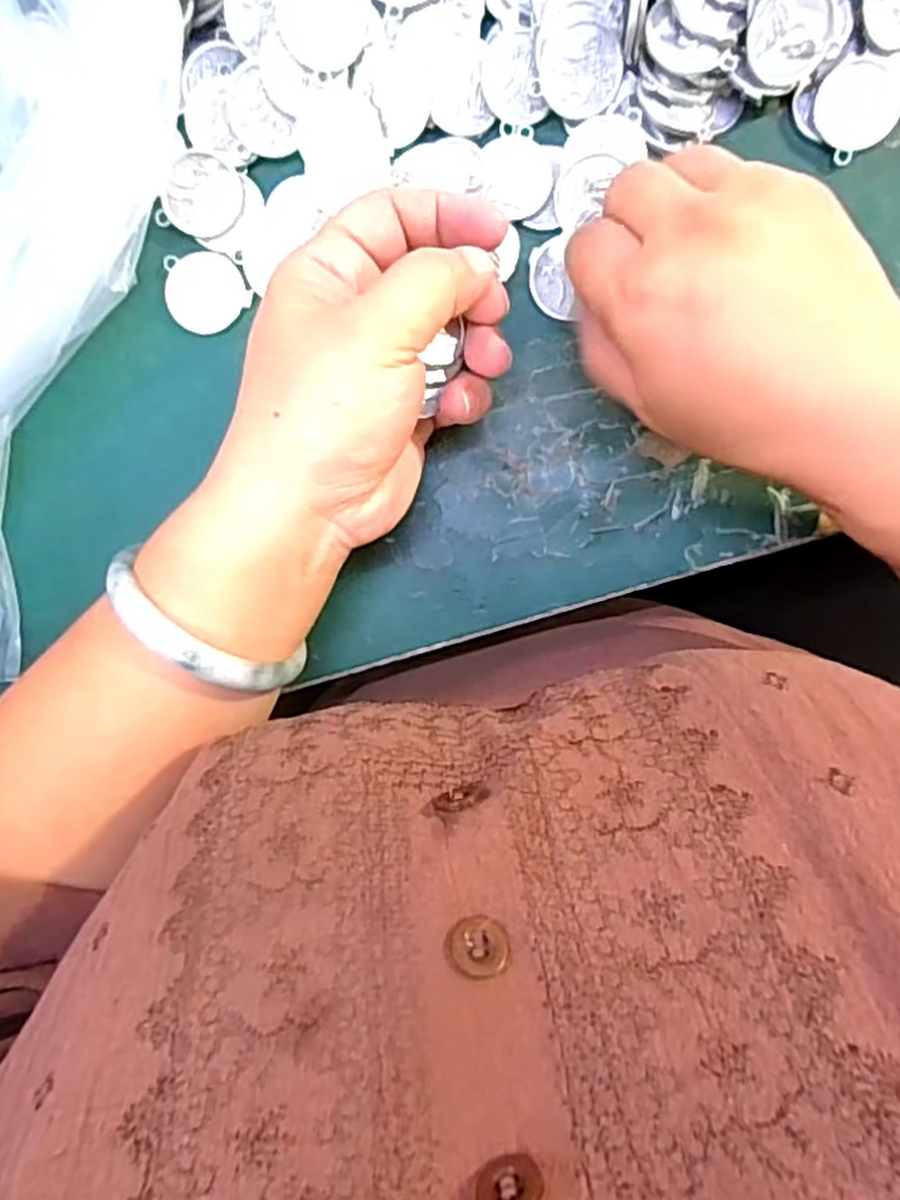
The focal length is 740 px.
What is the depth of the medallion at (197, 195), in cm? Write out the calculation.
Edge pixels: (201, 152), (201, 240)
Physical span: about 3.3 cm
Span in the image = 240 - 152 = 88 px
Depth = focal length * physical span / span in the image = 740 * 3.3 / 88 = 27.8 cm
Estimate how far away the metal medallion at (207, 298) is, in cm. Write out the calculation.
Edge pixels: (163, 293), (252, 293)
Physical span: about 3.3 cm
Span in the image = 252 - 163 = 89 px
Depth = focal length * physical span / span in the image = 740 * 3.3 / 89 = 27.4 cm
